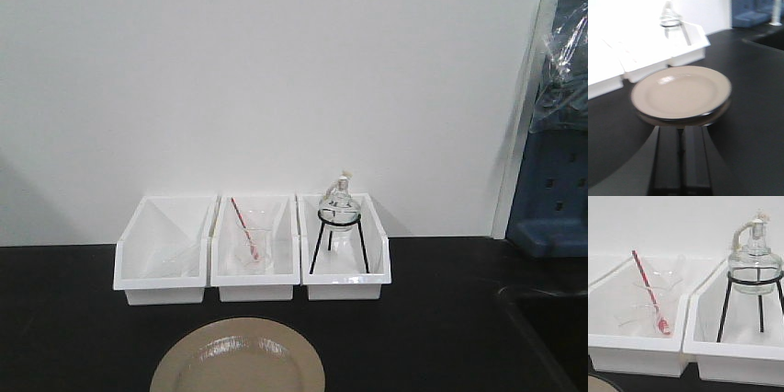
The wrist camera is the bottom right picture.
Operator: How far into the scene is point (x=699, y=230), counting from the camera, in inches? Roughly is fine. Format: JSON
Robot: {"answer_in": 32}
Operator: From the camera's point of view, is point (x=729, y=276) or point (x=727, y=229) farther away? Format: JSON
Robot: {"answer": "point (x=727, y=229)"}
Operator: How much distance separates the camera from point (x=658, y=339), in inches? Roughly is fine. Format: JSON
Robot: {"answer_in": 26}
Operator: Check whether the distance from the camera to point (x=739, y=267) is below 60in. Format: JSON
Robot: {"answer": true}
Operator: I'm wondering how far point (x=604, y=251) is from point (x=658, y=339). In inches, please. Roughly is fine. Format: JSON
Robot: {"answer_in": 12}
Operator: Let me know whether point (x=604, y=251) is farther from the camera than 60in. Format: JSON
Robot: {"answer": false}
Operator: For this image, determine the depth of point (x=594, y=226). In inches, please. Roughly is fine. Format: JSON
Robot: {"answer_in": 35}
